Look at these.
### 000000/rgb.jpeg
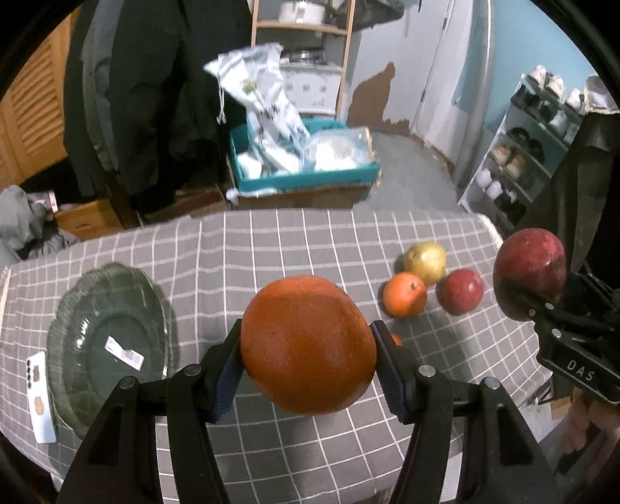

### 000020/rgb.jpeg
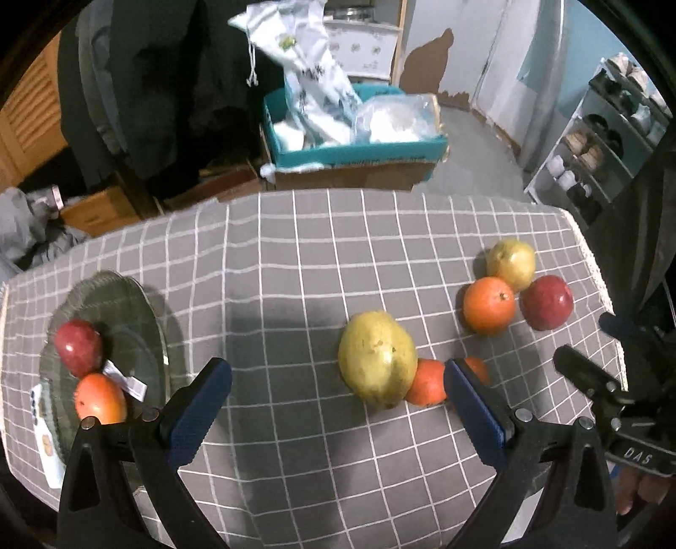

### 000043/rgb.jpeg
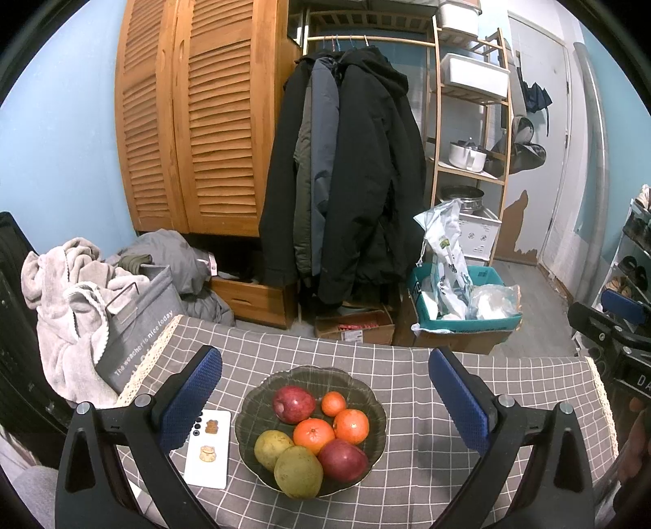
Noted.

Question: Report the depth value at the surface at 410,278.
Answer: 77.0 cm or so.

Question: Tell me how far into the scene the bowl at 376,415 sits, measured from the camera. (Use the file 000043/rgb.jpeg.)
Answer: I'd say 35.4 cm.

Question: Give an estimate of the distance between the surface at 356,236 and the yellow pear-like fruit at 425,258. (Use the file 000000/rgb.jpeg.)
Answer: It's about 11.6 cm.

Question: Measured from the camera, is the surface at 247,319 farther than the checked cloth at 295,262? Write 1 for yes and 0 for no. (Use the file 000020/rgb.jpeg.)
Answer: 0

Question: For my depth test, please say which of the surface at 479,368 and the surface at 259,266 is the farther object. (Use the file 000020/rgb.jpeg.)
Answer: The surface at 259,266 sits farther back.

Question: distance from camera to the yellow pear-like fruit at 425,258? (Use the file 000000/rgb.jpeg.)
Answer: The yellow pear-like fruit at 425,258 sits about 30.2 cm away.

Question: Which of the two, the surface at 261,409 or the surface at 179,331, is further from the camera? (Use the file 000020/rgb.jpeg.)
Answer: The surface at 179,331 is more distant.

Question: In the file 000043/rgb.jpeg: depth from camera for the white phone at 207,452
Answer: Around 30.3 cm.

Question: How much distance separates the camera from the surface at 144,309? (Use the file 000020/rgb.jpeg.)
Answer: Somewhere near 21.0 cm.

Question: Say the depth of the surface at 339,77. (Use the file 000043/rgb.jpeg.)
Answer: Roughly 52.7 cm from the viewpoint.

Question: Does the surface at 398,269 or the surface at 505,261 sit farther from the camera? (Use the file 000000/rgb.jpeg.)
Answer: The surface at 398,269, I'd say.

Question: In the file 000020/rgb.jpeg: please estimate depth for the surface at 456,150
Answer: It's roughly 105.6 cm from the lens.

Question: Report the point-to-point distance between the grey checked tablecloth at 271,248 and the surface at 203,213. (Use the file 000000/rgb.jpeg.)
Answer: Straight line: 44.1 cm.

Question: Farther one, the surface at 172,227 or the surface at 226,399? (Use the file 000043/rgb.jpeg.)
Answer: It's the surface at 172,227.

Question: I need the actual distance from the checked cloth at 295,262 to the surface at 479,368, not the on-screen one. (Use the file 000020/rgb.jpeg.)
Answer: approx 20.8 cm

